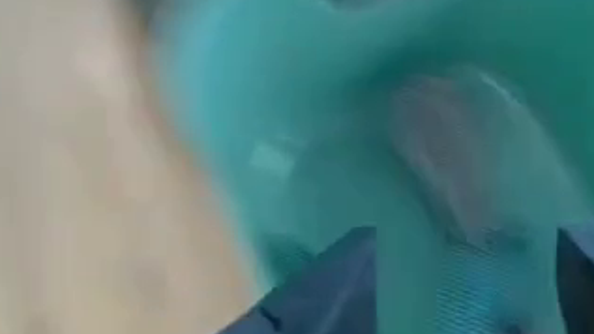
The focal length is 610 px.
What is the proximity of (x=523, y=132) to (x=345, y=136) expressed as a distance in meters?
0.09

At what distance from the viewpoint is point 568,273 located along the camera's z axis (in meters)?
0.09

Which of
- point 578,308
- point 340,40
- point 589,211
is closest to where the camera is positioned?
point 578,308

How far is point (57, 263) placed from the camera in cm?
28.1

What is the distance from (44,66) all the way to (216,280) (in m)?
0.13

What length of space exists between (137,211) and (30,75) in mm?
82

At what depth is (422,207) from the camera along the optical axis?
0.28 m

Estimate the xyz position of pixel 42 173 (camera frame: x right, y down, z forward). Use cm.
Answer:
(-10.9, 0.2, 29.3)

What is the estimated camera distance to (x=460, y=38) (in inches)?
11.01

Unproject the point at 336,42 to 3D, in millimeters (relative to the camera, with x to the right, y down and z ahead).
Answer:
(17, -51, 250)

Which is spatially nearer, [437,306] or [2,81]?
[437,306]

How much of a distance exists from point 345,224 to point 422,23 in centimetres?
9.8

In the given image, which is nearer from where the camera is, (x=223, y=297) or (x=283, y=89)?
(x=283, y=89)

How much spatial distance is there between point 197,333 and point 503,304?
13.6 centimetres

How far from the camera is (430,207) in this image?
0.936 ft

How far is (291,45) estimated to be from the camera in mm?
235

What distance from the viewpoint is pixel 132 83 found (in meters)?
0.31

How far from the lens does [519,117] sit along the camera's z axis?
29.6 cm

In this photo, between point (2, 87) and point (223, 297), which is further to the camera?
point (2, 87)

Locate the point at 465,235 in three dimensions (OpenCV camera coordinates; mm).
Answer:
(80, 33, 281)

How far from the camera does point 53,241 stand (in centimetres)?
28.4

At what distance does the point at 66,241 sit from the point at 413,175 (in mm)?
155

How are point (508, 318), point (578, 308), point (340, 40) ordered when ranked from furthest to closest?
point (508, 318)
point (340, 40)
point (578, 308)
